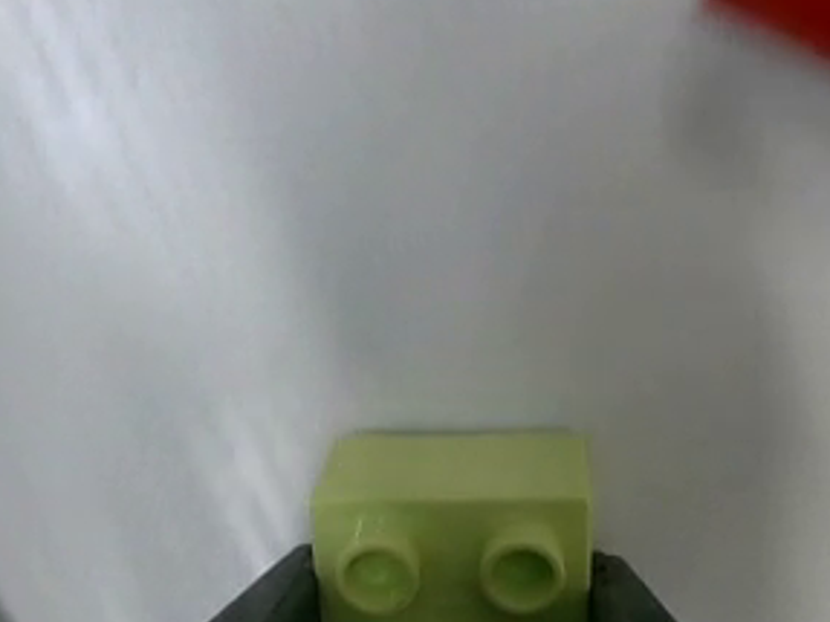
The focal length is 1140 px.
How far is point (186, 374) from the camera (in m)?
0.142
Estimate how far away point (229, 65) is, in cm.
12.8
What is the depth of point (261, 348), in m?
0.140
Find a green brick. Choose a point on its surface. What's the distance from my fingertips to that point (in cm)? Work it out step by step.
Where the fingertips would meet: pixel (457, 577), depth ≈ 14.9 cm
Green brick: pixel (455, 539), depth ≈ 12.9 cm
Forward = object depth - fingertip depth = 12.9 - 14.9 = -2.0 cm
Right of the fingertips ≈ 0.1 cm
Down from the fingertips ≈ -0.7 cm
Distance = sqrt(forward^2 + right^2 + down^2) = sqrt((-2.0)^2 + 0.1^2 + (-0.7)^2) = 2.1 cm
